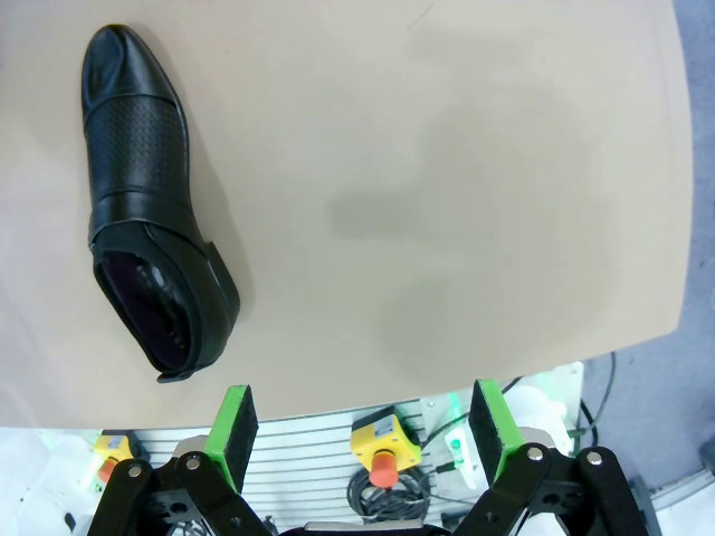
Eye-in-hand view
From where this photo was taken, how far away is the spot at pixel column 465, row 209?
11.9 in
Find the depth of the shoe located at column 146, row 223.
8.9 in
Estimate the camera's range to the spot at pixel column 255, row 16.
9.6 in
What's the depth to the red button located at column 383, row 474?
19.2 in
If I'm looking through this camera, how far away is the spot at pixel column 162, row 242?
9.1 in
